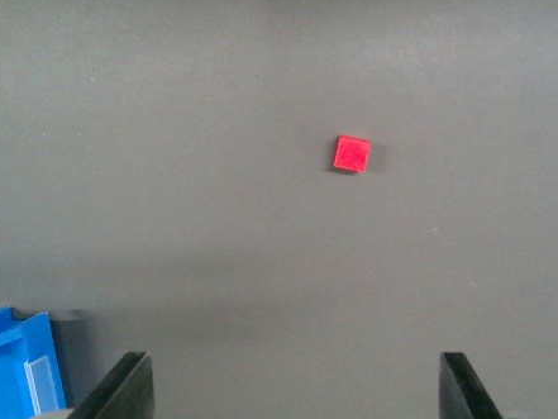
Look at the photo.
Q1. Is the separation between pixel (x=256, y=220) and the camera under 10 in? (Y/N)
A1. N

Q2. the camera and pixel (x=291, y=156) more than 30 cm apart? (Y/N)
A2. Y

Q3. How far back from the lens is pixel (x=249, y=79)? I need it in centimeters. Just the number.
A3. 58.4

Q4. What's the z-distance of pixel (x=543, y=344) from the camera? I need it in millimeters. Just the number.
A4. 617

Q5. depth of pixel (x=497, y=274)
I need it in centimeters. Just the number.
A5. 60.4

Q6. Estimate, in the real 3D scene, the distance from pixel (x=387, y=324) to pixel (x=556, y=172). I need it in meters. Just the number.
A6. 0.283

